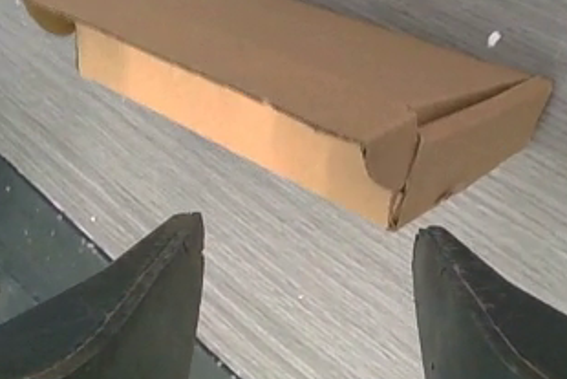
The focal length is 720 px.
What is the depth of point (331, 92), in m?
0.182
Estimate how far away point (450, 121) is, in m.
0.184
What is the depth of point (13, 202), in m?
0.423
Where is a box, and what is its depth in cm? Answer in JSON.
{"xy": [383, 121], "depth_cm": 16.6}
